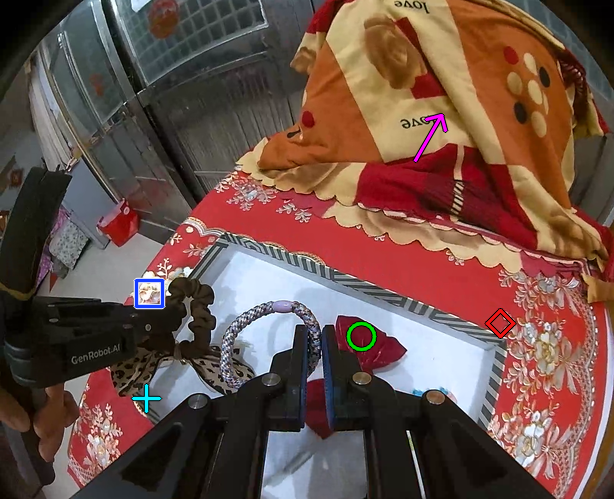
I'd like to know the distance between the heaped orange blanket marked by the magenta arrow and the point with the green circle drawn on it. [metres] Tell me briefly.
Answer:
Roughly 0.335 m in a straight line.
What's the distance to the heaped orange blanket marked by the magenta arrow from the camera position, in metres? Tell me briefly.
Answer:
0.257 m, roughly.
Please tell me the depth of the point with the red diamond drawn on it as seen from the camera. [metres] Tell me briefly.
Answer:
It's about 0.191 m away.
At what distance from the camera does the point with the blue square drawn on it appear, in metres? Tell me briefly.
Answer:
Its depth is about 0.292 m.
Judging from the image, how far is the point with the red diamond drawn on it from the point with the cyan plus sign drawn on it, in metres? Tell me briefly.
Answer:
Roughly 0.414 m.
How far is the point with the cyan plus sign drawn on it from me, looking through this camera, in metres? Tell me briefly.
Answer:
Depth: 0.203 m.
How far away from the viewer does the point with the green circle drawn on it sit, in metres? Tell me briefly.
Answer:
About 0.197 m from the camera.
